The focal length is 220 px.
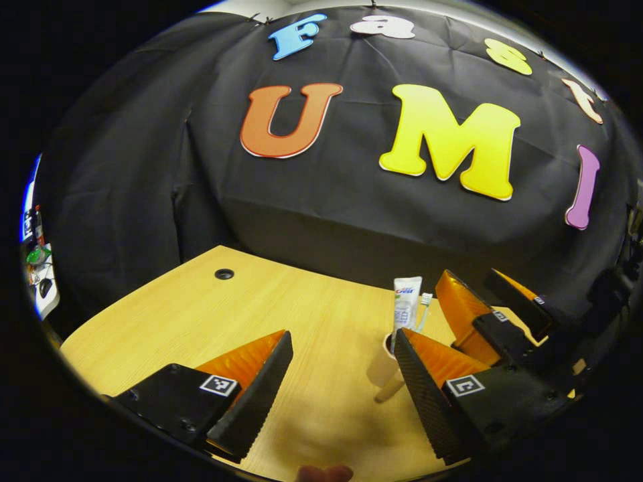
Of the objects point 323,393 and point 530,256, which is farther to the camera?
point 530,256

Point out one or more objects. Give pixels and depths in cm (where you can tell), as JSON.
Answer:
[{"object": "wooden desk", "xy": [244, 314], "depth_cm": 38.3}, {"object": "cup", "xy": [384, 365]}, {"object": "toothpaste", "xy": [406, 302]}]

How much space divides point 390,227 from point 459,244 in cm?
19.4

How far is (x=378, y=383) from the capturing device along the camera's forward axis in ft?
0.836

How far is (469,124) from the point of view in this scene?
37.7 centimetres

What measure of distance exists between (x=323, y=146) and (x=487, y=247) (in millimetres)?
537

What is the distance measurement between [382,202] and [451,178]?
19.6 cm

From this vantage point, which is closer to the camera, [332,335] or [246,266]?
[332,335]

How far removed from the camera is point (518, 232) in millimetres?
386

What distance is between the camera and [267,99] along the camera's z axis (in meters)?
0.508

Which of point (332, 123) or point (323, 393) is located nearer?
point (323, 393)

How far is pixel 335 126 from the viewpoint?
0.506 meters

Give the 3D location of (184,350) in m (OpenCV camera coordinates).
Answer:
(-0.234, 0.197, 0.253)

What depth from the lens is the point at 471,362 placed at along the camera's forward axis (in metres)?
0.076

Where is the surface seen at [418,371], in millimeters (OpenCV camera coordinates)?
(46, 75, 80)

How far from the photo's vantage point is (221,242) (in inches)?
27.48

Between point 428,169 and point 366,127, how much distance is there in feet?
0.675

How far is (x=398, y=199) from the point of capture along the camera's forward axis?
0.510 metres
